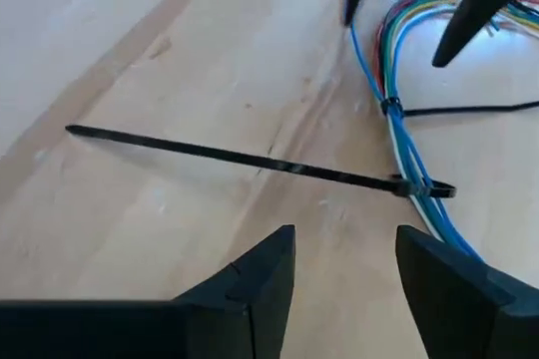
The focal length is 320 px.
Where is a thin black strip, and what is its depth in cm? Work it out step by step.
Position in the image: (398, 187)
Edges: (69, 132), (453, 195)
Size in pixels = √((453 - 69)² + (195 - 132)²) = 389 px
Real size ≈ 21.1 cm
Depth = focal length × real size / size in pixels = 320 × 21.1 / 389 = 17.4 cm
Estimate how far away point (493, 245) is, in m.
0.195
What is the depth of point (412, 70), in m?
0.228
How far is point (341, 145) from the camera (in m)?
0.191
